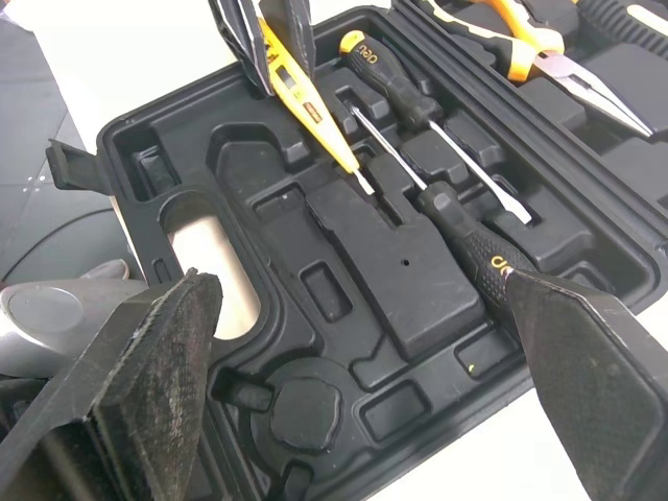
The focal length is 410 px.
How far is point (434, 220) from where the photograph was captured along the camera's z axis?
187 mm

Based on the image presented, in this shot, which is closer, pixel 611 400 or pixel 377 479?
pixel 611 400

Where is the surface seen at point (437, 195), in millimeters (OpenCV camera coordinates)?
(48, -27, 189)

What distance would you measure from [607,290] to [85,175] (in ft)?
0.81

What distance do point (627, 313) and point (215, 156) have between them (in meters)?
0.20

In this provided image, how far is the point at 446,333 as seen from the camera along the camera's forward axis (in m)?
0.17

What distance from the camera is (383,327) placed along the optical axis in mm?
172

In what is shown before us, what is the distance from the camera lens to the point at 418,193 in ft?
0.65

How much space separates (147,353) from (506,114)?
0.20 m

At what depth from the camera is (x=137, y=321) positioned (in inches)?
2.68

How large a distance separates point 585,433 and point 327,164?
17.3 centimetres

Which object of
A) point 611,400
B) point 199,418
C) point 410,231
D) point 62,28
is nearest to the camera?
point 611,400

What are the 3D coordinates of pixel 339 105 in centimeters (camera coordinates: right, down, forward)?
(0.3, -8.1, 22.5)

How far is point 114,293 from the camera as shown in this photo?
39.3 centimetres

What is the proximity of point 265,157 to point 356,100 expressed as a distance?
6.0cm

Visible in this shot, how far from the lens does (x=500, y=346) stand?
17.1 cm

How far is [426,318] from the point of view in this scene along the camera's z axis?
165 millimetres

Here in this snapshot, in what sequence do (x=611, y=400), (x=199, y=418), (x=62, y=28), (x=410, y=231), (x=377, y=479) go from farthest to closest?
(x=62, y=28) → (x=410, y=231) → (x=377, y=479) → (x=199, y=418) → (x=611, y=400)

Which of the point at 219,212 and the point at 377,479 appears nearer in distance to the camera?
the point at 377,479

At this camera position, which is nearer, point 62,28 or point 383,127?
point 383,127

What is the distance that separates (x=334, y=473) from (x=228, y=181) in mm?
151

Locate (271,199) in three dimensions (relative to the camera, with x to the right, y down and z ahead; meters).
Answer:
(-0.033, -0.028, 0.217)

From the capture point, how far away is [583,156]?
0.19 meters
